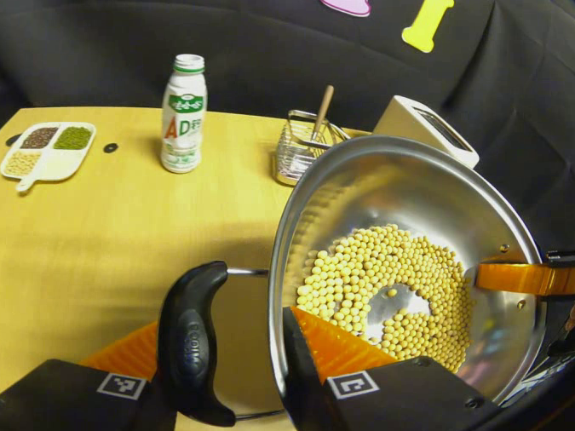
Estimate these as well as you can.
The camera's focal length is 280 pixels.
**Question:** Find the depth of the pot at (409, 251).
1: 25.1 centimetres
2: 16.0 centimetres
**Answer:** 1

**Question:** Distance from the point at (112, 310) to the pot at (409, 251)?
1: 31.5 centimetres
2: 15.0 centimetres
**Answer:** 1

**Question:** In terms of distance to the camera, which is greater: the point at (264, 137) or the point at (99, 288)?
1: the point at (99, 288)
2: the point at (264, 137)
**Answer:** 2

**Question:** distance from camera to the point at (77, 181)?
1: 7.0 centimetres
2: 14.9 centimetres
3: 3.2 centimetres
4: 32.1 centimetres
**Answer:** 4

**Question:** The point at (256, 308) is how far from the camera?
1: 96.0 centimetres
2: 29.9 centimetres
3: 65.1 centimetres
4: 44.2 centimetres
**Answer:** 2

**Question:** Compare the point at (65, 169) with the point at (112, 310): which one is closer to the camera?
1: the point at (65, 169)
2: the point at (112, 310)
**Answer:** 2

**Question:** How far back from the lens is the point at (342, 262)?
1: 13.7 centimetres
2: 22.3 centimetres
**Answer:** 2

